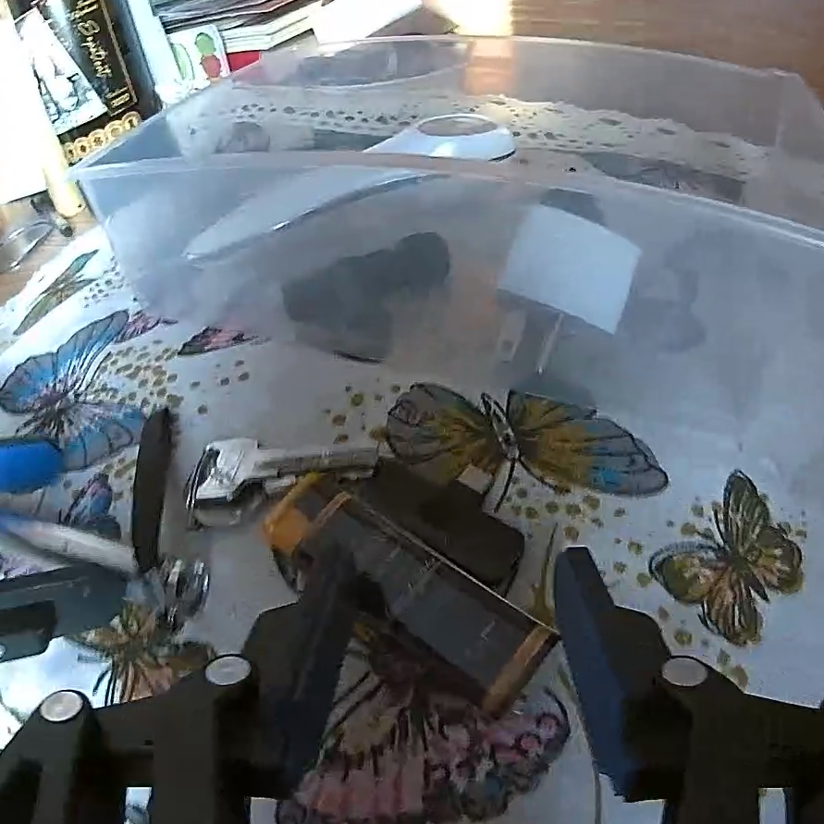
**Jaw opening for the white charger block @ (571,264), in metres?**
0.029 m

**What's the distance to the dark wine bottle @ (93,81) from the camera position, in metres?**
0.234 m

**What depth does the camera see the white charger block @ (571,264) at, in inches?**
4.9 in

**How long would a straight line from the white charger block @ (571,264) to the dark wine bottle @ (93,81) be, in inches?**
11.9 in

